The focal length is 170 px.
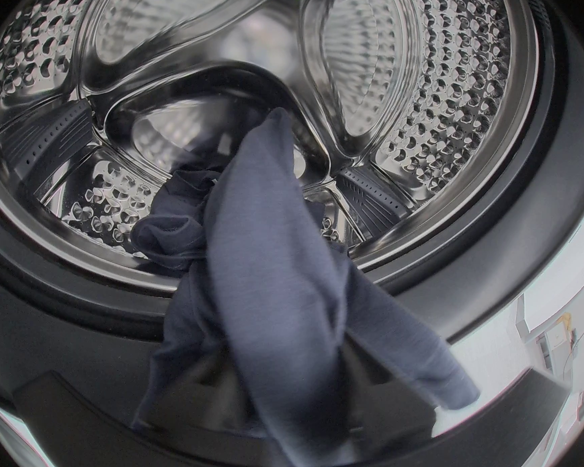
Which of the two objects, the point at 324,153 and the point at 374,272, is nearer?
the point at 374,272

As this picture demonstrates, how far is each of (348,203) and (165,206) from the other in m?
0.28

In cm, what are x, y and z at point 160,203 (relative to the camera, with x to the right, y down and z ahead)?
(-17.9, -4.2, 20.0)

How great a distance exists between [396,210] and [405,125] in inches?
6.67

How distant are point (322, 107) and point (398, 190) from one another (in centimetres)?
17.5

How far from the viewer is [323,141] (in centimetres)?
26.5

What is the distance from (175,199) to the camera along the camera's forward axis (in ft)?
0.72

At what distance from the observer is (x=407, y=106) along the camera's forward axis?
0.22 m

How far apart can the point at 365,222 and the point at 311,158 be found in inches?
5.68

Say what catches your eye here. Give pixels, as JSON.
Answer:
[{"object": "drum", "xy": [435, 77]}, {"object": "navy shirt", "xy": [276, 259]}]

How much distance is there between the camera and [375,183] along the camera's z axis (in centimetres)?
24.4

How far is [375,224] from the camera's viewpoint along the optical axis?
0.742 feet

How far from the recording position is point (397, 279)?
0.11m

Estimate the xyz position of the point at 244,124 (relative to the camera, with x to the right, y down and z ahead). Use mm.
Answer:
(-68, -157, 221)

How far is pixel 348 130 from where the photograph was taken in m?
0.27

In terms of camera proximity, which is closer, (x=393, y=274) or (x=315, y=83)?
(x=393, y=274)

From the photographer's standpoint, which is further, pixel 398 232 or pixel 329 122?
pixel 329 122

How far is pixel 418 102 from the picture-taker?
0.20 metres
